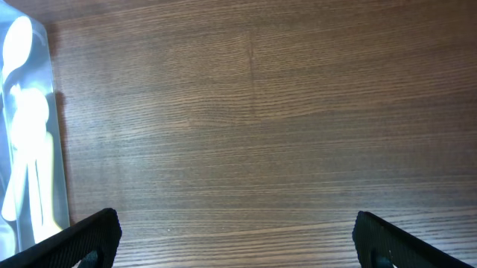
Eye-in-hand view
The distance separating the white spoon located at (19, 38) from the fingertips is 0.336 meters.
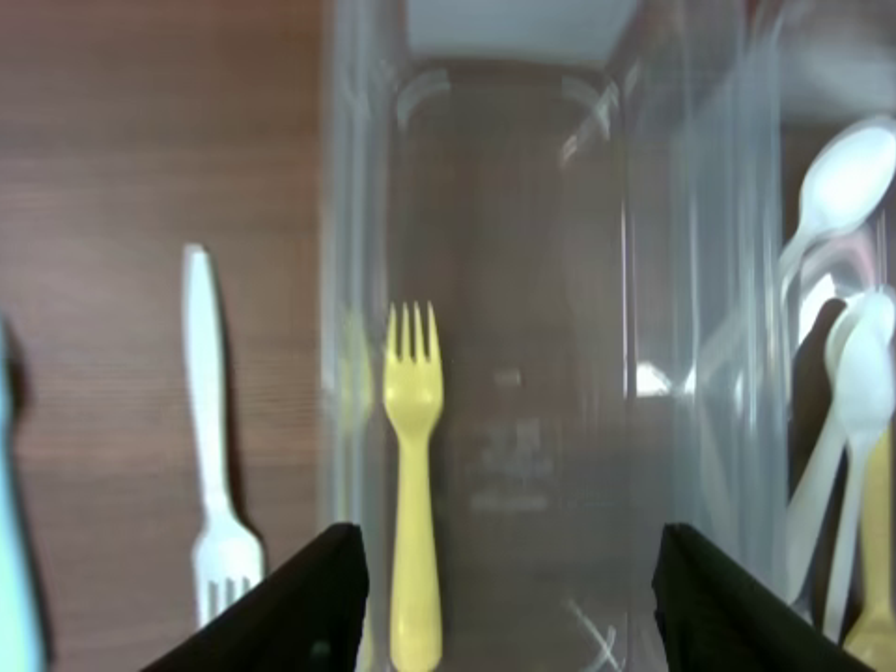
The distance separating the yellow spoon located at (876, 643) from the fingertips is 0.283 meters.
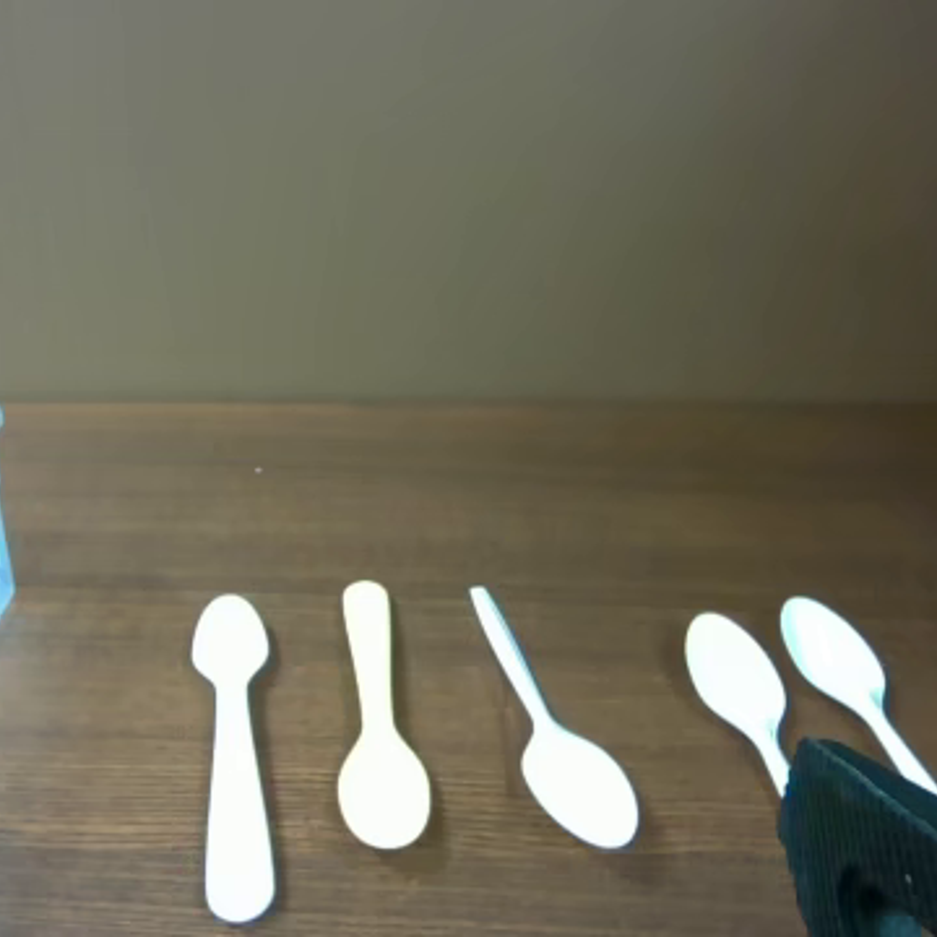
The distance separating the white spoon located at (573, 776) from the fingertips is 0.253 meters.
